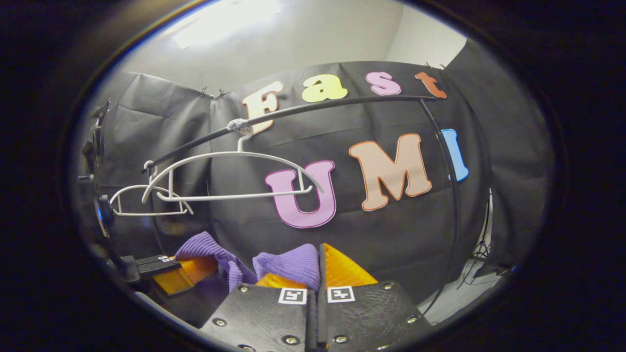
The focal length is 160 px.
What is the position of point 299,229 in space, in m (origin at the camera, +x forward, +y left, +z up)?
(0.607, 0.058, -0.227)

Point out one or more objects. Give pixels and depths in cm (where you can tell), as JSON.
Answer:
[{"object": "tripod-like stand", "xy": [481, 254]}, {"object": "purple garment", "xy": [288, 264], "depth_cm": 9.8}]

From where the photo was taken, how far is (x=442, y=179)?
52.4 centimetres

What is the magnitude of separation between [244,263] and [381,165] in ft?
2.55

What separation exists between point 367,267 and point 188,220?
0.82 m

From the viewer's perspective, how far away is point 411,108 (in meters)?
0.59

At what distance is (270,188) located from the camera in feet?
2.18

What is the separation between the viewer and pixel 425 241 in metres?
0.50

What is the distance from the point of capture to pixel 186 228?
50.7cm

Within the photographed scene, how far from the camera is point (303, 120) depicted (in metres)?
0.67

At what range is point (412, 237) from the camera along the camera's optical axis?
516 mm

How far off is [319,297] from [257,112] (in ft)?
2.82

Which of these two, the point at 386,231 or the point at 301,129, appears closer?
the point at 386,231

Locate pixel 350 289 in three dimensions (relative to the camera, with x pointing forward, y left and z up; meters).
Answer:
(0.063, -0.020, -0.067)

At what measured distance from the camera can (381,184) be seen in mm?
574

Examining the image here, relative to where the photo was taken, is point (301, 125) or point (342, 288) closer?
point (342, 288)

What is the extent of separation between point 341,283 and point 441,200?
2.292 ft
